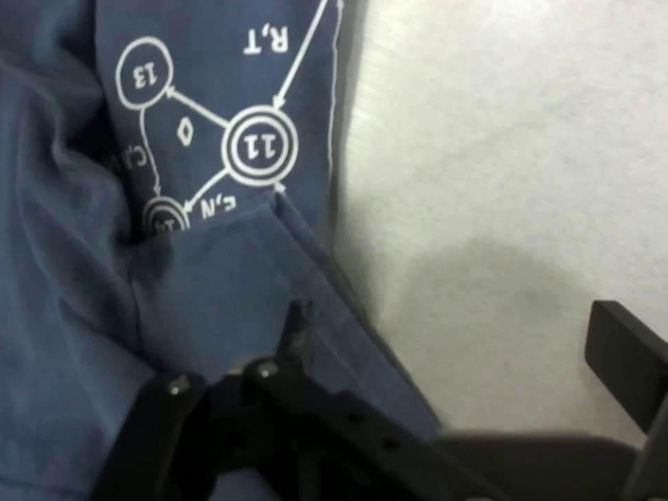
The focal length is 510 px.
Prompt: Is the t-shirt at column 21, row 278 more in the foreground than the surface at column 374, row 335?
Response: no

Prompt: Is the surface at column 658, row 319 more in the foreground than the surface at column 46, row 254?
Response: yes

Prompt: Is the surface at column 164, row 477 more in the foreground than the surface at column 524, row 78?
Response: yes

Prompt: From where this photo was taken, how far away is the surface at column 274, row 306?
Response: ~0.191 m

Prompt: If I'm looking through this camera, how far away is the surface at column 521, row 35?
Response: ~0.179 m

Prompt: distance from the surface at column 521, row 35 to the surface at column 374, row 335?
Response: ~0.123 m

